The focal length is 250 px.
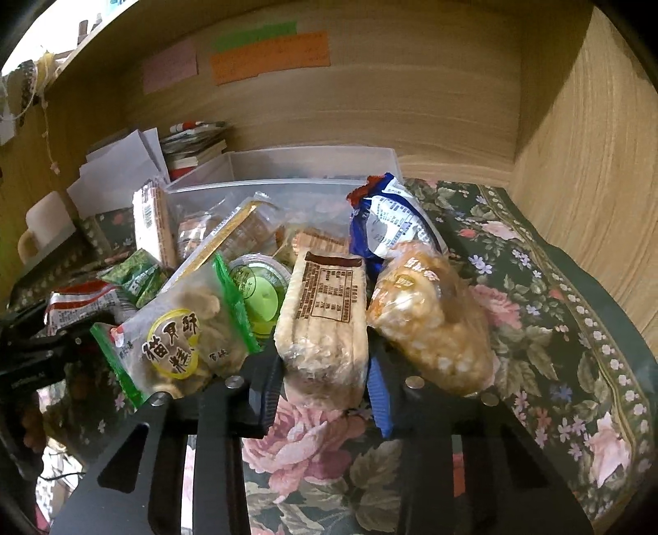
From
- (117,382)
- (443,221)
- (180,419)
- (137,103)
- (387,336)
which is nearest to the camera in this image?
(180,419)

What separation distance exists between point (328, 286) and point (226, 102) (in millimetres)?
415

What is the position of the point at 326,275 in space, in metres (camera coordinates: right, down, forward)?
(0.002, 0.001, 0.128)

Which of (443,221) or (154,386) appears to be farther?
(443,221)

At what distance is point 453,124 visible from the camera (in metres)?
0.31

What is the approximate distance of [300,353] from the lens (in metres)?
0.10

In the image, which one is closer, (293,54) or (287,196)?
(287,196)

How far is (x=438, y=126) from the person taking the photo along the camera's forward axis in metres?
0.32

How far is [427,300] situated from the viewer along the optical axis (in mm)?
94

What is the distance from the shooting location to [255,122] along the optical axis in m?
0.37

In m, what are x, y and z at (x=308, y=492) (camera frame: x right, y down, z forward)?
(-0.006, 0.101, 0.086)

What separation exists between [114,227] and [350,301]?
397mm

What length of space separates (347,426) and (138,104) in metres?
0.64

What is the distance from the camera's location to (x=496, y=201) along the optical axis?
32.8 cm

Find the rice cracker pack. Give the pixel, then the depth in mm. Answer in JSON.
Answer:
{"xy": [325, 321], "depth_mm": 105}

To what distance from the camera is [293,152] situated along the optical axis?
1.105 ft

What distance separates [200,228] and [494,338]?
26.1cm

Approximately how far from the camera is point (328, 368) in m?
0.10
